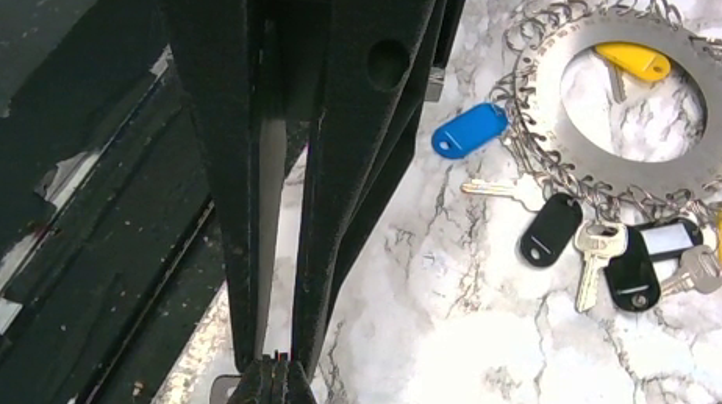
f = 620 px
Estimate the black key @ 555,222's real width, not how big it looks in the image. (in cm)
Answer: About 2.0 centimeters.
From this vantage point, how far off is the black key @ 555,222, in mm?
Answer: Looks like 321 millimeters.
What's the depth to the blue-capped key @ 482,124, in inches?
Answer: Depth: 13.5 inches.
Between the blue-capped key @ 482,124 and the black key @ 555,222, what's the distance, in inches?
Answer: Straight line: 2.8 inches.
